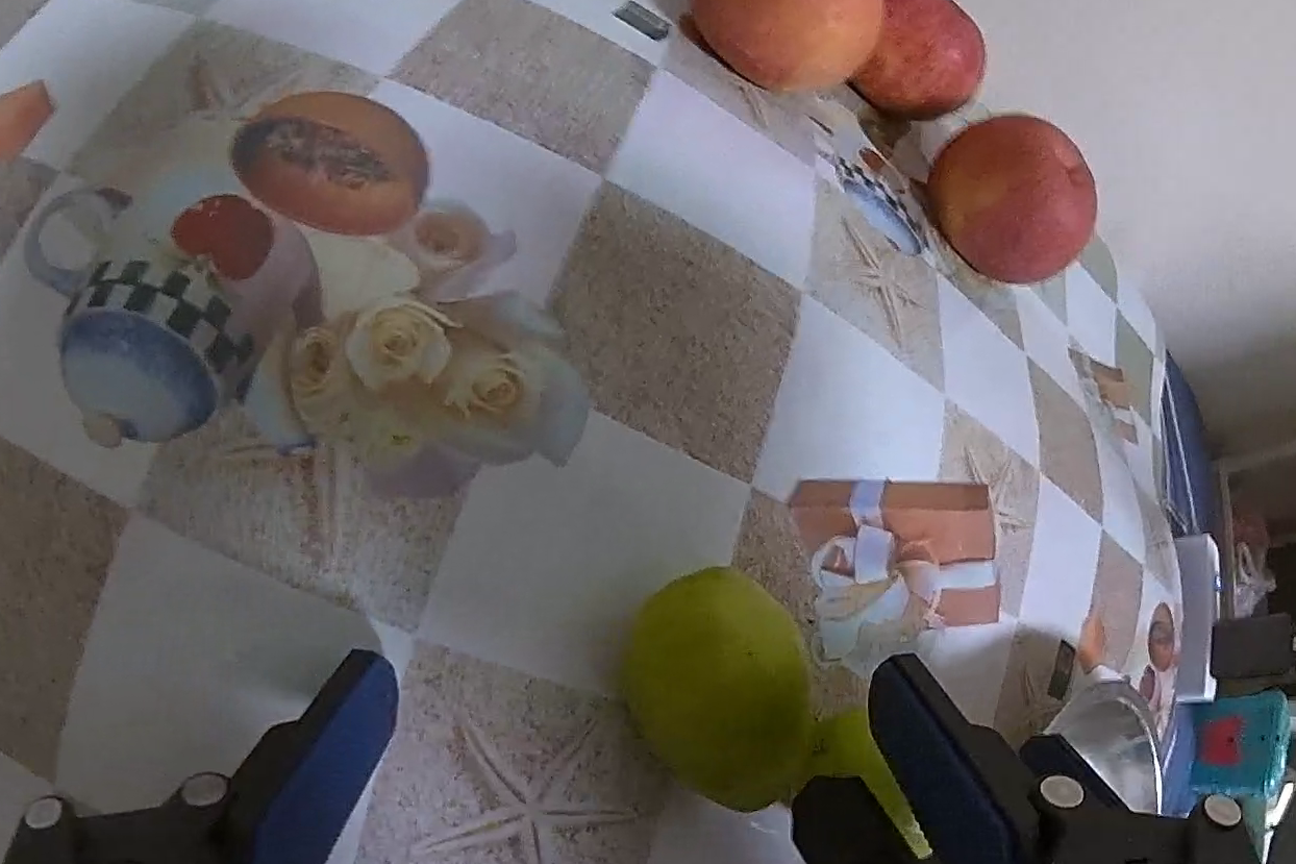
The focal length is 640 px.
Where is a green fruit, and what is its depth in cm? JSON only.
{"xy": [713, 681], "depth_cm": 11.6}
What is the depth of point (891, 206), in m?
0.229
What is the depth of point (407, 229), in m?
0.139
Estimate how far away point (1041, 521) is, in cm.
22.3
